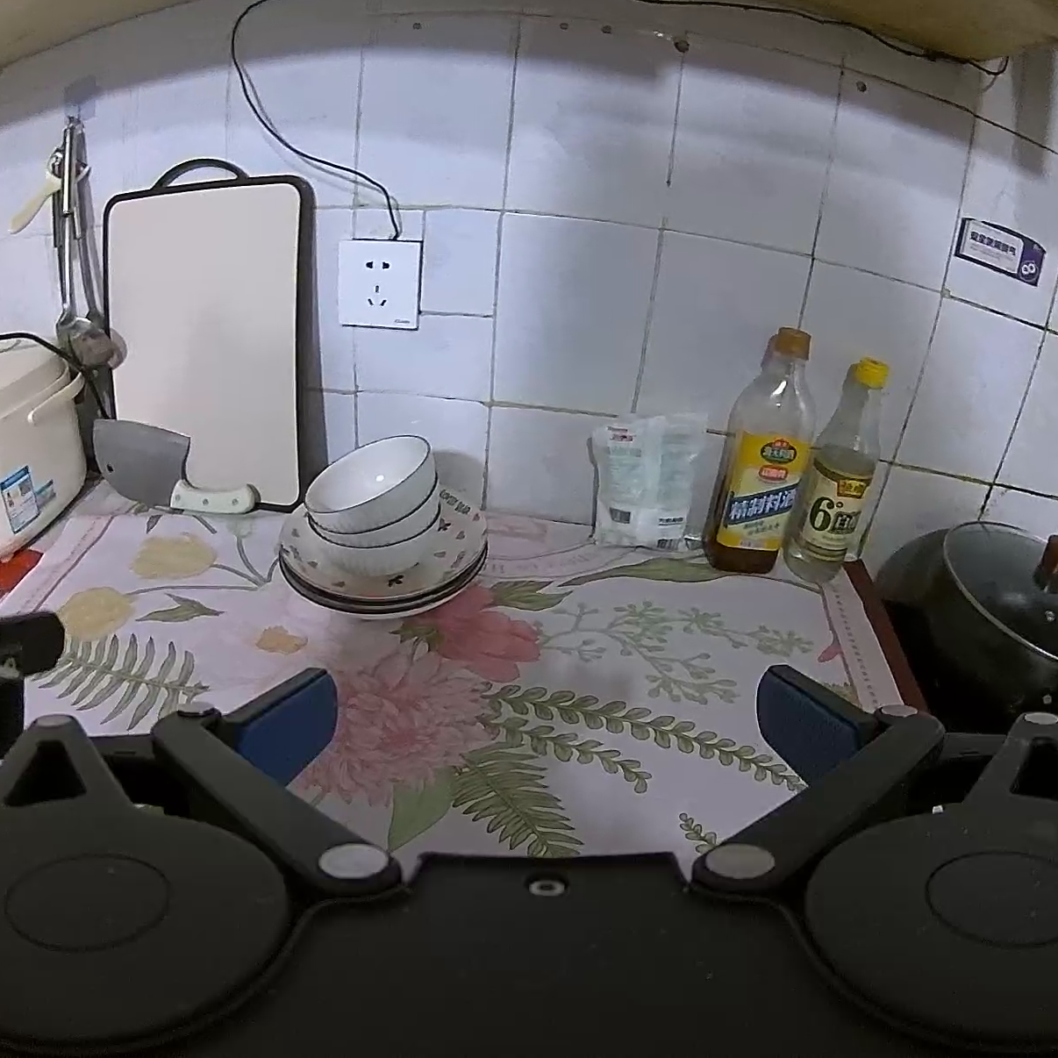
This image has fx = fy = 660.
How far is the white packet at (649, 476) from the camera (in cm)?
69.6
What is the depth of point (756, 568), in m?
0.691
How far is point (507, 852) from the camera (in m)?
0.400
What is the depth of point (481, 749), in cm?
47.4
